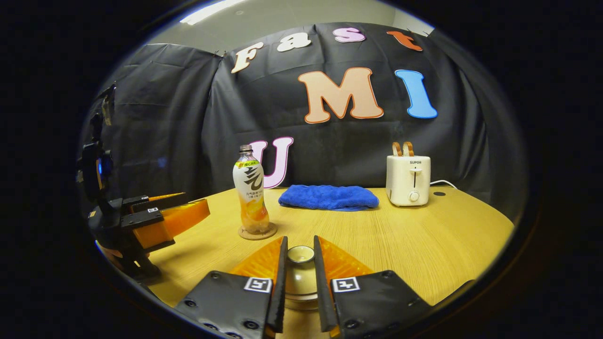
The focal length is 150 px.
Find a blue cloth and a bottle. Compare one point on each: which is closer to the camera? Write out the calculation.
Blue cloth: at (350, 198), depth ≈ 44.1 cm
Bottle: at (248, 171), depth ≈ 27.2 cm
Compare the depths: 27.2 < 44.1
Closer to the camera: bottle
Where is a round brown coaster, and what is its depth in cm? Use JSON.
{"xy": [252, 237], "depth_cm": 28.0}
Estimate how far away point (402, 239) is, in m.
0.216
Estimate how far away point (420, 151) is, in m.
0.502
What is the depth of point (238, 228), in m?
0.331
